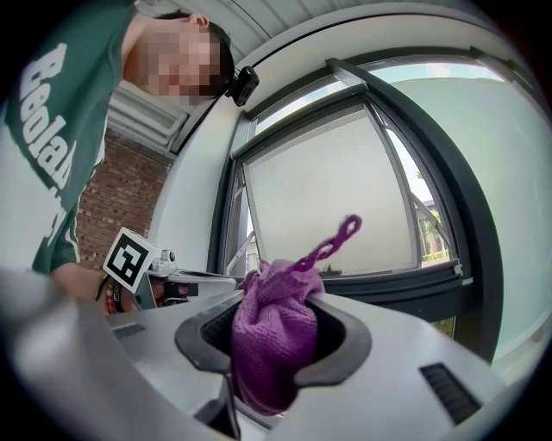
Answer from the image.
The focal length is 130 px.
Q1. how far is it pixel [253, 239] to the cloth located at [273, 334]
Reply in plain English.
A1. approx 29.5 inches

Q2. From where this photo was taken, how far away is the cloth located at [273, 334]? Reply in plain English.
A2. Roughly 2.3 inches.

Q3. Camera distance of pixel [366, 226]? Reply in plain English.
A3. About 19.0 inches.

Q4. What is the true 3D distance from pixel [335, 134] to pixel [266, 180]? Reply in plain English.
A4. It comes to 18.1 inches.

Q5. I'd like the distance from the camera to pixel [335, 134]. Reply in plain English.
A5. The depth is 21.3 inches.

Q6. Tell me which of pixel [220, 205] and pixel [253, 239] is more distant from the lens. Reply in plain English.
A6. Pixel [253, 239] is deeper.

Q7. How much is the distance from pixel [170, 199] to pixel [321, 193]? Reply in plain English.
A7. ~27.1 inches

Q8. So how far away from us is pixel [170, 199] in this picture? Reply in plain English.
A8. It's about 18.5 inches away.

